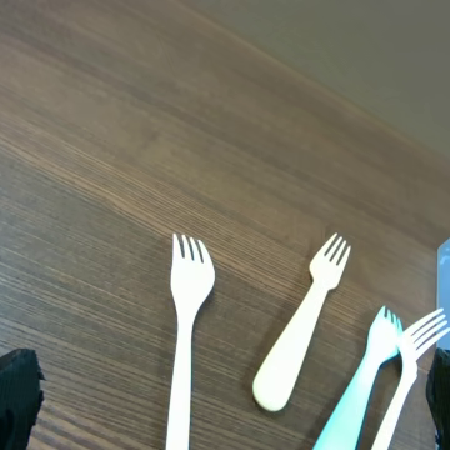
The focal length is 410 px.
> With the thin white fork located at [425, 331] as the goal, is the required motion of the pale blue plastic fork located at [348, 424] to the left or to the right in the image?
right
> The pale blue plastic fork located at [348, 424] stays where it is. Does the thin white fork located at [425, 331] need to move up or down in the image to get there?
down
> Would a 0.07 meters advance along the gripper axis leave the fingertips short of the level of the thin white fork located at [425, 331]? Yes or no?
yes
